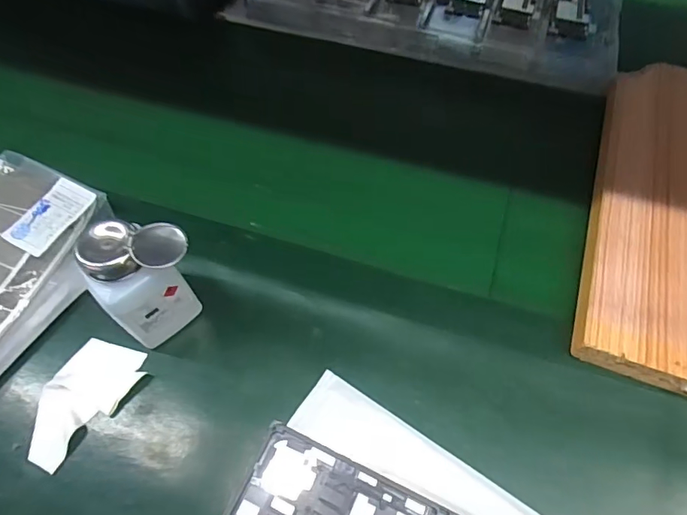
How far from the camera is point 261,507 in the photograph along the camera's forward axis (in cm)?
30.3

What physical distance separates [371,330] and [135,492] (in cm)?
20.0

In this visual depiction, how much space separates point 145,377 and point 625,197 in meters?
0.427

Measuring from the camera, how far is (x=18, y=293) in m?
0.362

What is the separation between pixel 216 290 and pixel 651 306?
343 millimetres

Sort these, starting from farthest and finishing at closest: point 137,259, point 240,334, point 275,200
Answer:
point 275,200
point 240,334
point 137,259

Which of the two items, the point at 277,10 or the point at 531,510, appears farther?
the point at 277,10

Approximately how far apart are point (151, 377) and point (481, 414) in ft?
0.819

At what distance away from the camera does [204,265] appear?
0.391m

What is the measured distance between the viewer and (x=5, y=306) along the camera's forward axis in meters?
0.357

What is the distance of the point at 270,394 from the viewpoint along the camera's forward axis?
0.340 m

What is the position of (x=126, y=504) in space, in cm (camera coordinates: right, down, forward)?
(-14.7, 16.7, 31.2)

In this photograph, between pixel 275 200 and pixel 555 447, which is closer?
pixel 555 447

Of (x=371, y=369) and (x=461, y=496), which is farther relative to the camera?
(x=371, y=369)

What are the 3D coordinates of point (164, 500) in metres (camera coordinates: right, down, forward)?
(-0.121, 0.164, 0.311)

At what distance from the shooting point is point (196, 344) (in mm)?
363

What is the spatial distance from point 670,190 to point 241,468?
1.396 ft

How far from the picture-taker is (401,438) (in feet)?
1.062

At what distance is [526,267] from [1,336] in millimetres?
428

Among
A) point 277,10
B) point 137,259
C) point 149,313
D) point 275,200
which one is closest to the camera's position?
point 137,259

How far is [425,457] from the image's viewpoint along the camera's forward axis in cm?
31.7

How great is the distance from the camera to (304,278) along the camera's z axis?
0.390 metres

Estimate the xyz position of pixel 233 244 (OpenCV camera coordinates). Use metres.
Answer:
(-0.098, -0.012, 0.410)
